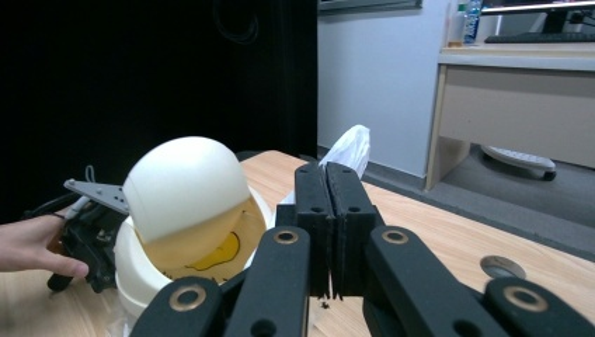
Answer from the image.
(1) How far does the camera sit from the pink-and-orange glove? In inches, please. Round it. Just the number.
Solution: Not in frame
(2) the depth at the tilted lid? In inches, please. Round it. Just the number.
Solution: 9
